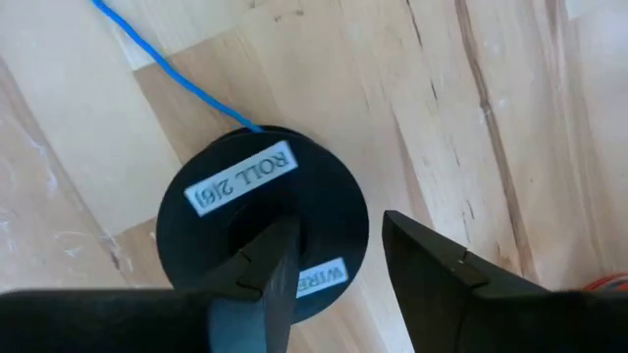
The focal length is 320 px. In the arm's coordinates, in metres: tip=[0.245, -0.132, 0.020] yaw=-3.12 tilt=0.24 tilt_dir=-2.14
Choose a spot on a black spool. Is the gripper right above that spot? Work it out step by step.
Black spool: at (257, 221)
Going straight down, the gripper lands at: (343, 226)
Error right in the picture ~ -0.029 m
Error up in the picture ~ 0.006 m
Picture right, in the arm's axes = (cos(yaw), sin(yaw)) = (cos(-3.12), sin(-3.12)) = (-1.000, -0.022)
Picture up, in the arm's axes = (-sin(yaw), cos(yaw)) = (0.022, -1.000)
Move = error right * picture right + error up * picture up = -0.029 * (-1.000, -0.022) + 0.006 * (0.022, -1.000) = (0.029, -0.005) m
Target = tip + move = (0.245, -0.132) + (0.029, -0.005) = (0.274, -0.137) m
Distance to move = sqrt(0.029**2 + (-0.005)**2) = 0.029 m
Lined up (within 0.02 m)? 0.029 >= 0.02, so no
